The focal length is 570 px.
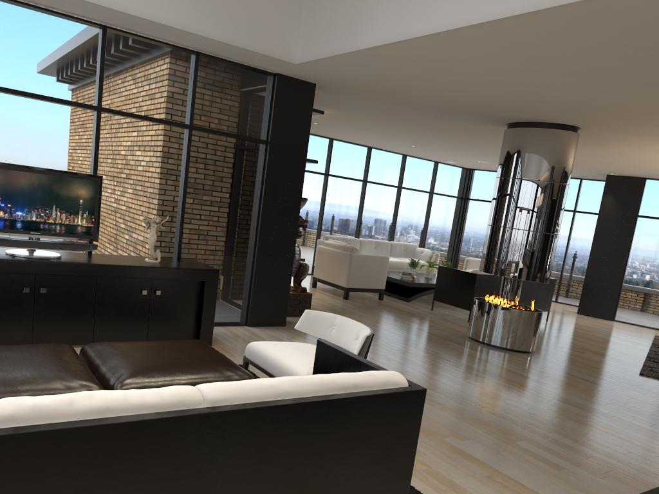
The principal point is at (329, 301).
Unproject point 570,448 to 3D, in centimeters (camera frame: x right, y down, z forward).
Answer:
(173, 106, 408)

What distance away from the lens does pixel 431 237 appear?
13.4m

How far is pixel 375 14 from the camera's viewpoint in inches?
176

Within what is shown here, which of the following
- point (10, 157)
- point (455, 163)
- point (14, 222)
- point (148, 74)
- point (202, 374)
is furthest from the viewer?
point (455, 163)

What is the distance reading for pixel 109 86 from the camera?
5134 mm

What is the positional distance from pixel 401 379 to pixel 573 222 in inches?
443

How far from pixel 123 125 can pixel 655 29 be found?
4.29m

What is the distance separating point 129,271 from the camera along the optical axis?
4.81 meters

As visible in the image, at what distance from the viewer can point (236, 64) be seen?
571 cm

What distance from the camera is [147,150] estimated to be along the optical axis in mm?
5446

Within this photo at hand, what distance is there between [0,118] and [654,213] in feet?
34.5

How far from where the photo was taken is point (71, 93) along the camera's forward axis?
498 cm

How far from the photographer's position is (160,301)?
5115 millimetres

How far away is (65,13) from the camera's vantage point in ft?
15.7

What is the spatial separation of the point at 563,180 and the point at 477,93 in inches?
69.6

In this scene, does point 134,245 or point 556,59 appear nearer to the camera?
point 556,59

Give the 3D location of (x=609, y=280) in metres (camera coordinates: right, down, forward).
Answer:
(5.39, -0.41, 10.92)

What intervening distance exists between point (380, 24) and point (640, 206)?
823 cm

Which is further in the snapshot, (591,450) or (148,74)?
(148,74)

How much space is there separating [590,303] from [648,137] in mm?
5087

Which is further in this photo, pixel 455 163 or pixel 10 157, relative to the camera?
pixel 455 163

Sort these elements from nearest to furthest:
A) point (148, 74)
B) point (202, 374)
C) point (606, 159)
point (202, 374) < point (148, 74) < point (606, 159)

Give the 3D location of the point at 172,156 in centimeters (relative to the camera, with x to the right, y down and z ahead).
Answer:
(-155, -143, 559)
